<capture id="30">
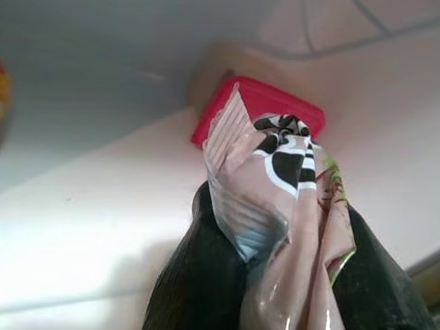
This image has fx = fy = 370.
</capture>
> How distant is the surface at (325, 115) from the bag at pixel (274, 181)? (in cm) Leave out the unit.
22.2
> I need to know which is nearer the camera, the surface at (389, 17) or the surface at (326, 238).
surface at (326, 238)
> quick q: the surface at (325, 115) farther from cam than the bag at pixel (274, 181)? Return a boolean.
True
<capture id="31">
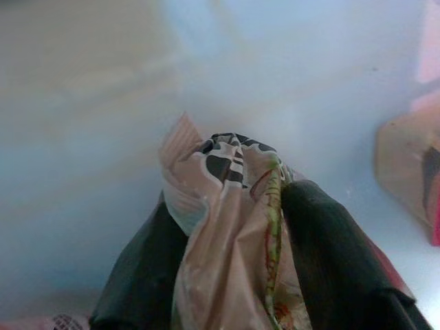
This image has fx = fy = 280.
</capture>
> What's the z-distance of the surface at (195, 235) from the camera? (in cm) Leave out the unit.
6.2
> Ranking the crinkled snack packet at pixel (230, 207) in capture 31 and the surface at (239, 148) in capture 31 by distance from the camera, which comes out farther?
surface at (239, 148) in capture 31
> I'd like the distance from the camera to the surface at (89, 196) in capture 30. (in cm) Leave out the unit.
18.8
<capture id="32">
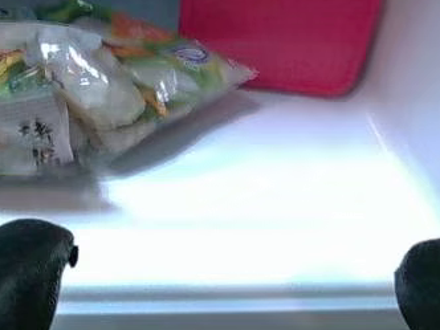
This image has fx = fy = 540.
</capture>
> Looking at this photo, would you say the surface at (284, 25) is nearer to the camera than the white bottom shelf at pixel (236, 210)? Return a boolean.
False
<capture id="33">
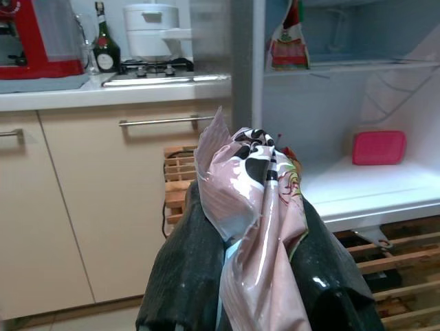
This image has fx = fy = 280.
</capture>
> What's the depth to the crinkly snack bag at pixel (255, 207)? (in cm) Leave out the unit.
6.2
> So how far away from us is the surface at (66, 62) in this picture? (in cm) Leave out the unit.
93.3
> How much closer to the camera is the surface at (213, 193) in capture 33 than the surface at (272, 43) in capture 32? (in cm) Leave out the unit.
18.4
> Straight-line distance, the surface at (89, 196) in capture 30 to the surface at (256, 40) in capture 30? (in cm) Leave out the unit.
16.0
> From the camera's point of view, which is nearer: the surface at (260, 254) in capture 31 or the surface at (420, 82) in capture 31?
surface at (260, 254) in capture 31
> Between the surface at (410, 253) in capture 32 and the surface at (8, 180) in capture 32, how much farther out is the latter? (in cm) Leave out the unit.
10.1
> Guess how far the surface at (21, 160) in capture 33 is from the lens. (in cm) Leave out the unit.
71.3
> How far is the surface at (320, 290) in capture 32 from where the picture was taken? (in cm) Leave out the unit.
18.5
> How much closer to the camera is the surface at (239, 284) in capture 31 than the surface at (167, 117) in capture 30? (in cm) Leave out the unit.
19.8
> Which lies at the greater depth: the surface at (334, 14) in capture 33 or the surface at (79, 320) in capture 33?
surface at (79, 320) in capture 33
